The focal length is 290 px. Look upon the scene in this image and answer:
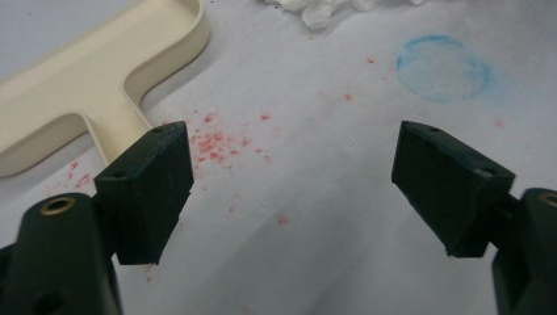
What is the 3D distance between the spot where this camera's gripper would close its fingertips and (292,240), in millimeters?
42

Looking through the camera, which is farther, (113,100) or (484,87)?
(113,100)

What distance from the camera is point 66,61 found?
0.208 meters

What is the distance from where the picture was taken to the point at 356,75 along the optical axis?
6.28 inches

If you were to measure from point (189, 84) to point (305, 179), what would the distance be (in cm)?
9.8

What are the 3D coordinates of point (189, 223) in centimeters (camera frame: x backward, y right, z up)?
(-13.1, -4.1, -3.0)

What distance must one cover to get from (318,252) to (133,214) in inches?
2.91

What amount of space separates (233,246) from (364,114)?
3.57 inches

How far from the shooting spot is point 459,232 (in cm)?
7.4

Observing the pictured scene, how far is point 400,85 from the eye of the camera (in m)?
0.151

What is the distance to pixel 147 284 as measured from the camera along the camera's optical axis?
121 mm

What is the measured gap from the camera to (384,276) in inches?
4.28

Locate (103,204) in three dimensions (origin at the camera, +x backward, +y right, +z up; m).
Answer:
(-0.071, -0.044, -0.012)

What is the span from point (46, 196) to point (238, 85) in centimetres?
12.0

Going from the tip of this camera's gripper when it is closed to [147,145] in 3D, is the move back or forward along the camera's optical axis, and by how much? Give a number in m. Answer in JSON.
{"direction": "back", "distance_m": 0.021}

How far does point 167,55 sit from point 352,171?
127 millimetres

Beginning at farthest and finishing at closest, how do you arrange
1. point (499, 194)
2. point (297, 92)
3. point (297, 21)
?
point (297, 21) > point (297, 92) > point (499, 194)

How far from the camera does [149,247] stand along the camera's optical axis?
0.075m

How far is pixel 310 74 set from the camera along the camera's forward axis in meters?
0.165

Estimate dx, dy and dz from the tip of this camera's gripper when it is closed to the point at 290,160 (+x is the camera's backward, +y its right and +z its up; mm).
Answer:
(-32, 1, -6)

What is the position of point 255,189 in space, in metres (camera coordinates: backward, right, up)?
(-0.135, -0.011, -0.015)

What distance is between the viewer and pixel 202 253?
12.4 cm

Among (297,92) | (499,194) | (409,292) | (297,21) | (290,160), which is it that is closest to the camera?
(499,194)

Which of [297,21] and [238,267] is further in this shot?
[297,21]

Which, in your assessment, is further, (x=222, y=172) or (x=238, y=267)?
(x=222, y=172)

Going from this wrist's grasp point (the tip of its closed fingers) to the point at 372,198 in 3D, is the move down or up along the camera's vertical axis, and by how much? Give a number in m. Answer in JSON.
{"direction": "down", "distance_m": 0.023}

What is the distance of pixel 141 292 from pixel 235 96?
109 millimetres
